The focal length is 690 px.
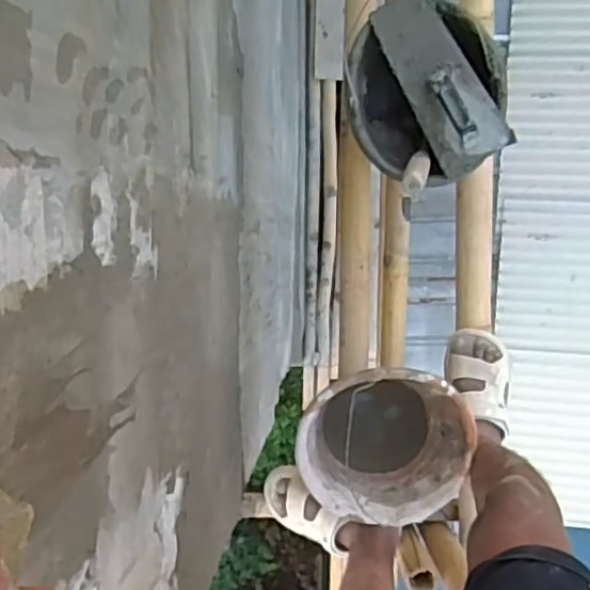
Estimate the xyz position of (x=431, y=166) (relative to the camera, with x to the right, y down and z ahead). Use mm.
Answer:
(217, -203, 1112)

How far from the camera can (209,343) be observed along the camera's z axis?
40.64 inches

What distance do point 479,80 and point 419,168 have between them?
0.164 metres

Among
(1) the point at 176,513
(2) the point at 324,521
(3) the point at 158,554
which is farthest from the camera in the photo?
(2) the point at 324,521

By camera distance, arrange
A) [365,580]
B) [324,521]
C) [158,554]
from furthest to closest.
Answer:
[324,521] > [365,580] > [158,554]

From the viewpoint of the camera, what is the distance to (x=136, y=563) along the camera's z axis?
0.639 metres

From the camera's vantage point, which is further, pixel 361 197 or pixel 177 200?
pixel 361 197

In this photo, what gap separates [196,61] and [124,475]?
0.599m

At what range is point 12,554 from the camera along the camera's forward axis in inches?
13.89

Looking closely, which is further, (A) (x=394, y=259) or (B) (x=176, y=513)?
(A) (x=394, y=259)

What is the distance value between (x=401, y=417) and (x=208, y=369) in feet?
1.305

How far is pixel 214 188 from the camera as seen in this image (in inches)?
42.66

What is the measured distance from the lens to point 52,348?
0.458 metres

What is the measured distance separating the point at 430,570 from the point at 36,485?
0.923 m

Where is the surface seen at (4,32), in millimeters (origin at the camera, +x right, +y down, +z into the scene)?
(-164, -148, 394)

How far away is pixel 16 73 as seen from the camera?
40.9 cm

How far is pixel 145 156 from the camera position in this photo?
0.687m

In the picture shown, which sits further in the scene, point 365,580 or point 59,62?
point 365,580

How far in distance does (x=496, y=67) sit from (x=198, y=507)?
775 mm

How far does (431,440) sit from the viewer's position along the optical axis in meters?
1.229

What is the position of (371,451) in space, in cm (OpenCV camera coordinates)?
(13.5, 27.7, 122.1)

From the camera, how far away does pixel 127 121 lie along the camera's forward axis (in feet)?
2.057

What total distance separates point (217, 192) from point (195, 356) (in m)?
0.306
